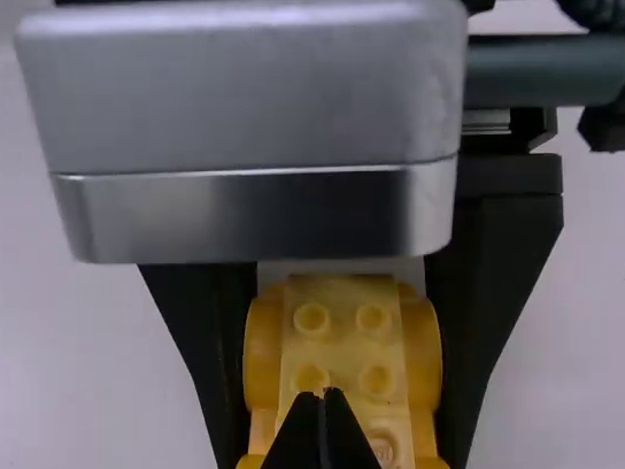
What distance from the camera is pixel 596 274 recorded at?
0.168 m

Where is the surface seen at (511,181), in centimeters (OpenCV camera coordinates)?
(4.0, -1.1, 8.9)

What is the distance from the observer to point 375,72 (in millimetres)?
61

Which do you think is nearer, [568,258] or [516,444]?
[516,444]

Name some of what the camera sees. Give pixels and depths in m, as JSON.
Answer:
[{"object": "studded yellow plastic car", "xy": [341, 354], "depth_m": 0.103}]

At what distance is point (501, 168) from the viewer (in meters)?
0.090

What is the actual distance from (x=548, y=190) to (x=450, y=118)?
37 mm

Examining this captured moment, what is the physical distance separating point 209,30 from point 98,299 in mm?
139

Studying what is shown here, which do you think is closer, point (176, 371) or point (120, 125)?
point (120, 125)

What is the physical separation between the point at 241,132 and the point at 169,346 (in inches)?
4.56

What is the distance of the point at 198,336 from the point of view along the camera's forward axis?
10.9cm

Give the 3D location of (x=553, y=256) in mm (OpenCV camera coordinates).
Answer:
(94, 9, 173)

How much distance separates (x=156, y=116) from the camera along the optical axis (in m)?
0.065

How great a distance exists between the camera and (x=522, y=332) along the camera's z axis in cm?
15.6

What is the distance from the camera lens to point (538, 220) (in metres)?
0.089

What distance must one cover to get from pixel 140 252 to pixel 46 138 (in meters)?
0.021

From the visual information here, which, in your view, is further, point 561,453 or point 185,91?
point 561,453

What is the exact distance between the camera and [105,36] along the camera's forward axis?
61 millimetres
